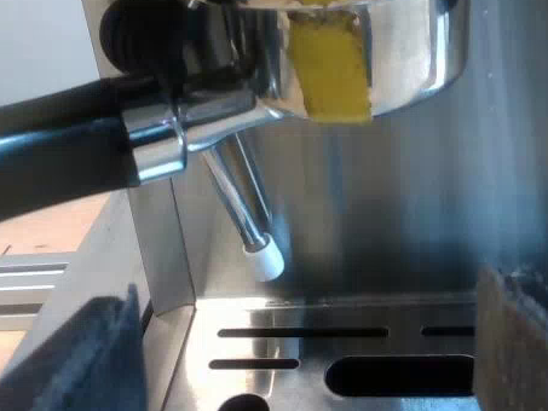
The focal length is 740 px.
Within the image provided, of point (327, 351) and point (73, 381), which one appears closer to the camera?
point (73, 381)

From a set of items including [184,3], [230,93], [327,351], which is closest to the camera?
[230,93]

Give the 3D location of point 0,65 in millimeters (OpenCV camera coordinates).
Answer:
(-276, -142, 758)

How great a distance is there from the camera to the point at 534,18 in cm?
23.9

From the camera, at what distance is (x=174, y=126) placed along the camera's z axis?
0.194 m

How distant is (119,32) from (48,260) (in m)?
0.216

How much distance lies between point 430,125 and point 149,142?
0.112 metres

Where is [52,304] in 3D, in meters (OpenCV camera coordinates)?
(-0.099, 0.044, 0.335)

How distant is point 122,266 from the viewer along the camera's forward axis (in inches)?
13.89

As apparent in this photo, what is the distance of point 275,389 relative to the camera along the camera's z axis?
26.4 centimetres

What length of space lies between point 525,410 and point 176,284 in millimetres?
225

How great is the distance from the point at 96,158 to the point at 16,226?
341 mm

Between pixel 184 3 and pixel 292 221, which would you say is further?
pixel 292 221

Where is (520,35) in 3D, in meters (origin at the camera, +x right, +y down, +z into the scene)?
(0.081, -0.056, 0.242)

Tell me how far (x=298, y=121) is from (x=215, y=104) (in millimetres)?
71

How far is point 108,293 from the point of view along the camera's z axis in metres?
0.336

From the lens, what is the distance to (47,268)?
41.5cm

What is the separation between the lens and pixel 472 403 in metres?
0.244

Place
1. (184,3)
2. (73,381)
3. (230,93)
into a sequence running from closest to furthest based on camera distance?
(73,381) < (230,93) < (184,3)

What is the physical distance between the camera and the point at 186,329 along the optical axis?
0.302 metres

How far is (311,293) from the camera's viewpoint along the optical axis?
299 mm

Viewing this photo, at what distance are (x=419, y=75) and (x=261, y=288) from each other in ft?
0.492
